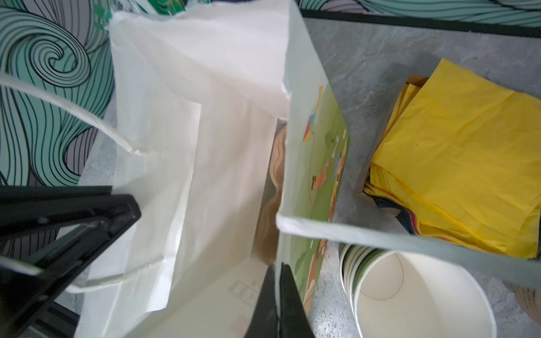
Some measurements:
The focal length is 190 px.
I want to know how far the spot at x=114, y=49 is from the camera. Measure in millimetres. 102 mm
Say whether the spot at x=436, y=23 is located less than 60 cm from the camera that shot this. yep
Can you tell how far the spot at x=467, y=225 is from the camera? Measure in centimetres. 26.9 cm
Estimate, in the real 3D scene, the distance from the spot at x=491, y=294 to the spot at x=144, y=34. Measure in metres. 0.509 m
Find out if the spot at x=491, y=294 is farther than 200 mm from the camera yep
